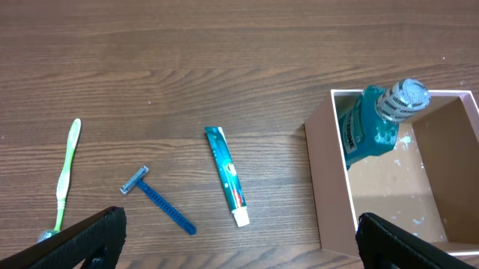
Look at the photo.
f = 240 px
> If a vertical crop line were drawn between the toothpaste tube @ (228, 176) and the green toothbrush @ (63, 179), which side, right or left, should you keep to retain the toothpaste tube @ (228, 176)?
A) left
B) right
B
> If the bottle @ (385, 107) slid straight toward the gripper, which way would it move across this image, right or left?
A) left
B) right
A
> Camera's view: is leftward or rightward the way to push the green toothbrush @ (63, 179) so it ends up touching the bottle @ (385, 107)?
A) rightward
B) leftward
A
> Turn the image a quarter turn anticlockwise: which of the green toothbrush @ (63, 179) or the bottle @ (385, 107) is then nearer the right-hand edge?
A) the green toothbrush
B) the bottle
A
